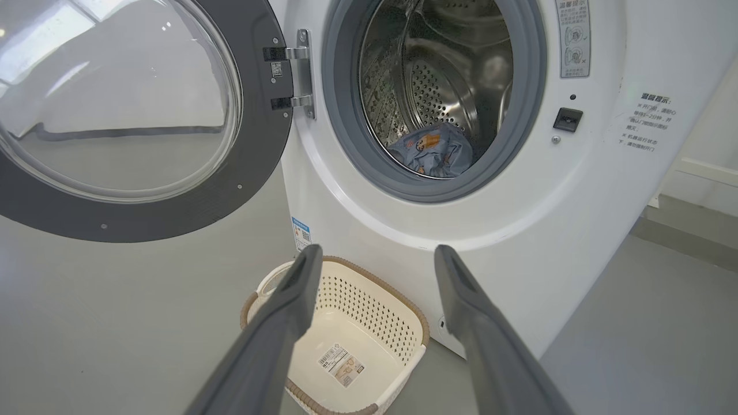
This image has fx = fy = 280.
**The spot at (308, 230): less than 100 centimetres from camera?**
yep

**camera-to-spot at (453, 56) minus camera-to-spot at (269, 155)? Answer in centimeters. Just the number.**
11.2

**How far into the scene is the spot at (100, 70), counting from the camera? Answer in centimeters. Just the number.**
29.5

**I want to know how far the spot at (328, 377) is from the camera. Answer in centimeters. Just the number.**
47.2

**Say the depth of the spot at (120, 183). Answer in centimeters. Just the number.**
36.5

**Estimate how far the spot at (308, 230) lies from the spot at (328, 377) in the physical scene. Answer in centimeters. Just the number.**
29.9

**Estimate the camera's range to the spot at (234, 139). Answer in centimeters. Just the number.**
42.2

